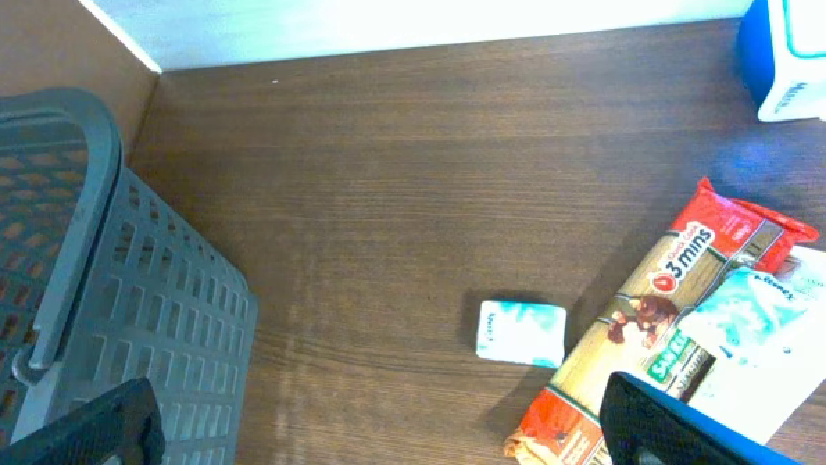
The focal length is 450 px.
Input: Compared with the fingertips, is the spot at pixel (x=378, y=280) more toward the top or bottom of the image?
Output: The spot at pixel (x=378, y=280) is nearer the top of the image than the fingertips.
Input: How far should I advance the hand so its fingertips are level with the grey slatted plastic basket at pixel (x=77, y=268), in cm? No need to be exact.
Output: 13cm or so.
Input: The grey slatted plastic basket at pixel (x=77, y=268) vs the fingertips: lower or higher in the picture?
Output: In the picture, the grey slatted plastic basket at pixel (x=77, y=268) appears higher than the fingertips.
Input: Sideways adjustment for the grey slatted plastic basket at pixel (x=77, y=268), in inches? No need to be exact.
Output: It's 6in left.
